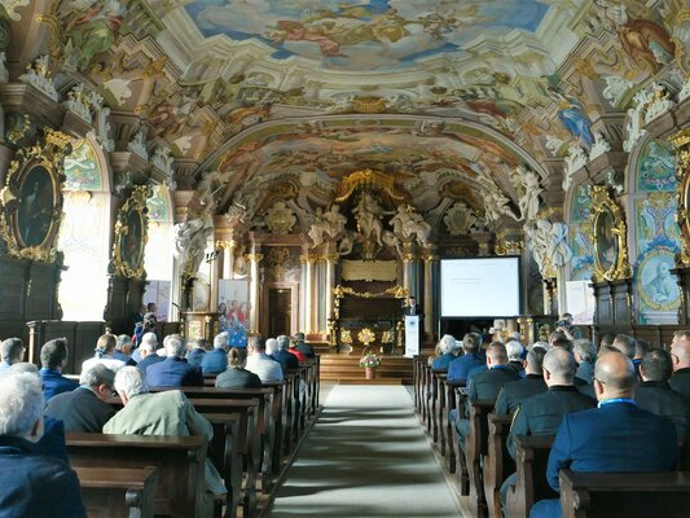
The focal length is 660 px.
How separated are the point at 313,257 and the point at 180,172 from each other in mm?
8690

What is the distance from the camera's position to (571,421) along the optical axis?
312 centimetres

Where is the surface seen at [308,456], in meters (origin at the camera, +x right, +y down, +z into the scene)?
(-0.44, 2.39, 8.01)

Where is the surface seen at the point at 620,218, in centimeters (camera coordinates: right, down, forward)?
(525, -78, 1261)

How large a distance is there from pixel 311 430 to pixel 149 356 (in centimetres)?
315

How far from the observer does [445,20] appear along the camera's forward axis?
11920 mm

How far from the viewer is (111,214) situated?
499 inches

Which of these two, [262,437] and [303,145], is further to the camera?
[303,145]

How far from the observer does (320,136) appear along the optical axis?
19.1m

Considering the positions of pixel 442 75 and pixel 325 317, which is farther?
pixel 325 317

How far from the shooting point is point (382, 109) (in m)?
16.7

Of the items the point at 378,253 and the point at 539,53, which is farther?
the point at 378,253

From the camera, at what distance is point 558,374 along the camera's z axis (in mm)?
4100

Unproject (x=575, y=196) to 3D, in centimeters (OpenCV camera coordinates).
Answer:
(537, -146, 1542)

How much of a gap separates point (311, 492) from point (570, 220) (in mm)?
11270

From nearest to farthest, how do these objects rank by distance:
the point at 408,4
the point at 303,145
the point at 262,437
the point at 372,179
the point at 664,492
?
the point at 664,492, the point at 262,437, the point at 408,4, the point at 303,145, the point at 372,179

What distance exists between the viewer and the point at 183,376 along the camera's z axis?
22.2ft

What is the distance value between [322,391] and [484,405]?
10.8 meters

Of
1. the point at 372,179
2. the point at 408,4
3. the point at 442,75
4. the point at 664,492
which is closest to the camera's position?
the point at 664,492

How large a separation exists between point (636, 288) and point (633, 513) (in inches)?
417

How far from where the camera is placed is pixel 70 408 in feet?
13.6

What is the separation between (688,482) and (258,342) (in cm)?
647

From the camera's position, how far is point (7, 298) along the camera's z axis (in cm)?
910
